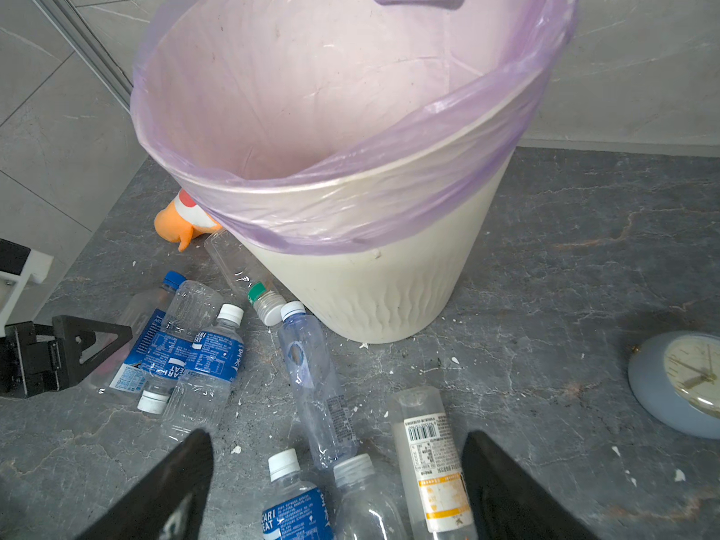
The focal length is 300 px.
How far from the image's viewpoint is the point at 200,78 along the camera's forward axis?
0.797 feet

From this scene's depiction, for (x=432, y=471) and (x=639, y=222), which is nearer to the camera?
(x=432, y=471)

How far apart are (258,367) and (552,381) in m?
0.354

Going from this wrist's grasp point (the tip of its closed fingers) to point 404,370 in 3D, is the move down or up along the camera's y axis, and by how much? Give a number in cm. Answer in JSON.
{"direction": "down", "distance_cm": 6.5}

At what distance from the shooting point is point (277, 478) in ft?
0.996

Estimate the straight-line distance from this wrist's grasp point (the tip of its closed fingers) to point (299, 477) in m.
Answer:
0.306

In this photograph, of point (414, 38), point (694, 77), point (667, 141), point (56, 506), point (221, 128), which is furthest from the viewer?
point (667, 141)

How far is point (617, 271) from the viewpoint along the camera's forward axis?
0.390 meters

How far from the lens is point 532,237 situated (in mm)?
427

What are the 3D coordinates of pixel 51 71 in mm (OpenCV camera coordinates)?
(-596, -360, 539)

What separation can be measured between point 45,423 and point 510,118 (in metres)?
0.666

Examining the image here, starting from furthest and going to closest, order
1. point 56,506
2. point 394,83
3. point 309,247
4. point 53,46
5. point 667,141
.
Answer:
point 53,46 → point 667,141 → point 56,506 → point 394,83 → point 309,247

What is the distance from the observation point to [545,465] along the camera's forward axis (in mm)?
317

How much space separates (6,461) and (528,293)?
2.495 ft

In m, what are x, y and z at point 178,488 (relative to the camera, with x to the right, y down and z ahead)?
(-0.045, 0.050, 0.071)

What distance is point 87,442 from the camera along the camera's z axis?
15.56 inches

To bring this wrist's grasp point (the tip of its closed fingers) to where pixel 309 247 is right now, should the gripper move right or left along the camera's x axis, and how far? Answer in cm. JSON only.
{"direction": "left", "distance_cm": 2.0}

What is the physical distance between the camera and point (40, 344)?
276mm

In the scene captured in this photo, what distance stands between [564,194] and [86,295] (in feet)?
2.618

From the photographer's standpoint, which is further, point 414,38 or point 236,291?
point 236,291

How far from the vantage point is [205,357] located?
1.166ft

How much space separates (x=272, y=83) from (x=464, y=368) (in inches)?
14.31

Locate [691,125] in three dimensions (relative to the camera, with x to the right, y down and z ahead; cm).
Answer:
(44.7, -18.4, 44.8)

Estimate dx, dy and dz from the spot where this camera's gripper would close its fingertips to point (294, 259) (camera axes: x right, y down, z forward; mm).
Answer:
(-34, -56, 93)

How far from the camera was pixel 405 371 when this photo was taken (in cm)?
37.6

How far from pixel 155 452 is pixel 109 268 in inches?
13.43

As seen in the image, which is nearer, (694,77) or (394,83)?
(394,83)
